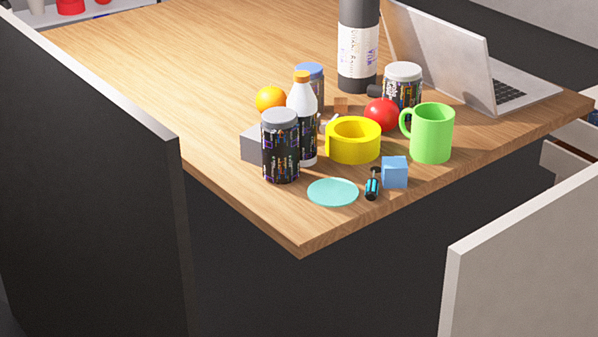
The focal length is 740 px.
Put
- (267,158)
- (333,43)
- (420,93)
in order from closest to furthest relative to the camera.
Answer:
(267,158) < (420,93) < (333,43)

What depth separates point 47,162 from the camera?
1414mm

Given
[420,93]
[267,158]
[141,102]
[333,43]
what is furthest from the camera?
[333,43]

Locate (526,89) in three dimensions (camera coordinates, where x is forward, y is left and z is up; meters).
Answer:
(1.656, -0.507, 0.174)

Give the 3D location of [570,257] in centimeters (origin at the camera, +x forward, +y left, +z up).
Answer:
(108.8, -39.6, -12.9)

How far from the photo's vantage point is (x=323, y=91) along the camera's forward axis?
1.560 m

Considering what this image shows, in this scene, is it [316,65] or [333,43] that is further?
[333,43]

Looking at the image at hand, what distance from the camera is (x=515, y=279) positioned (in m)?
1.003

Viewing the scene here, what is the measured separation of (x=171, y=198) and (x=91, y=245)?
0.443 metres

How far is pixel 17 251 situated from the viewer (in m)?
1.941

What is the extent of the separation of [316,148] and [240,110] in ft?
0.891

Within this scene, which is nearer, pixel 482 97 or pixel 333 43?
pixel 482 97

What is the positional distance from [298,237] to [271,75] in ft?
2.092

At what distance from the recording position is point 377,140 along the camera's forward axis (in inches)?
55.70

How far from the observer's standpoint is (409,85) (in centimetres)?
151.1

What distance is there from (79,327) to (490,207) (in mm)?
1685

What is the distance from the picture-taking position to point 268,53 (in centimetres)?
187.7

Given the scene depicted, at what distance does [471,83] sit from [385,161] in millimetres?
336

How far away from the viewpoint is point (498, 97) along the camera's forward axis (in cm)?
162.4

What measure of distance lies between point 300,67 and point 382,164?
31.2cm

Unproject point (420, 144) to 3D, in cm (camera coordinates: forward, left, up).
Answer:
(140.1, -22.8, 4.5)

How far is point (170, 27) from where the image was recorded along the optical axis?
204.0cm
